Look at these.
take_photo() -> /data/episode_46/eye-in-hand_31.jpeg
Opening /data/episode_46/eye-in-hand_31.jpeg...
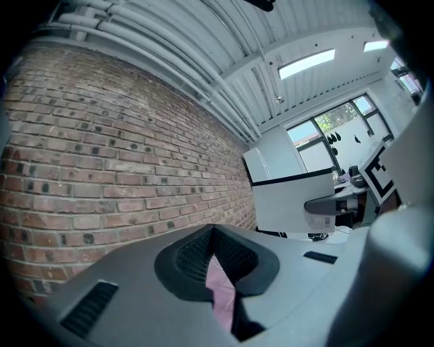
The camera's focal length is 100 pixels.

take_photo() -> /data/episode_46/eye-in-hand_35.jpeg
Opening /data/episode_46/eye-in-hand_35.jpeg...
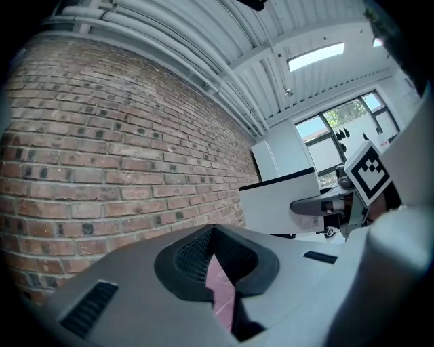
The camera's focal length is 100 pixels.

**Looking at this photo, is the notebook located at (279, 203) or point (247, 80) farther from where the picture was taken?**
Point (247, 80).

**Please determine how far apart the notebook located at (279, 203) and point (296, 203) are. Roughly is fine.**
About 4 cm.

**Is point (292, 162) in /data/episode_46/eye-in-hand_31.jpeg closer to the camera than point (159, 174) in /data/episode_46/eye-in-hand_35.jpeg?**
Nope.

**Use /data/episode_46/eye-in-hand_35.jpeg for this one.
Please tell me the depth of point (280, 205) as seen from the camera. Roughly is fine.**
About 20 cm.

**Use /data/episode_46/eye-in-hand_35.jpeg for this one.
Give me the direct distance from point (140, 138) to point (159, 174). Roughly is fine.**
About 20 cm.

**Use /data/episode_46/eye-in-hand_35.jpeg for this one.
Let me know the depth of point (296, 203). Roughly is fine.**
About 17 cm.

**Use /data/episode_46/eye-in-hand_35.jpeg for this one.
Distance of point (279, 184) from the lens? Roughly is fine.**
About 20 cm.

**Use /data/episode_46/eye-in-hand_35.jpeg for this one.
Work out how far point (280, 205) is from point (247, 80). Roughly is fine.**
About 206 cm.

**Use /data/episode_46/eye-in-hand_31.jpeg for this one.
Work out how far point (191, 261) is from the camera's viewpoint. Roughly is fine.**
About 7 cm.

